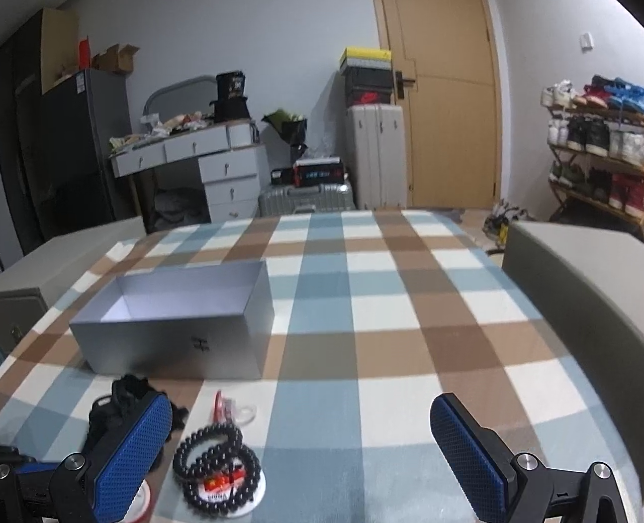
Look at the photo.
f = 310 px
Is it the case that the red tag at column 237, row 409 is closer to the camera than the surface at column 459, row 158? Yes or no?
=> Yes.
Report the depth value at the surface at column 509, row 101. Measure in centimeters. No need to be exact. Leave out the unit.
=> 184
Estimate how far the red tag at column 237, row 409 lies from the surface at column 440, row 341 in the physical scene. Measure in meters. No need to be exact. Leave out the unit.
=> 0.18
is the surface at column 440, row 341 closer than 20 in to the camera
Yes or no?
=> Yes.
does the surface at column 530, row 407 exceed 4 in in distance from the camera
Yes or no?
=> Yes.
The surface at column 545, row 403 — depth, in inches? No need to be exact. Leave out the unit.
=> 7
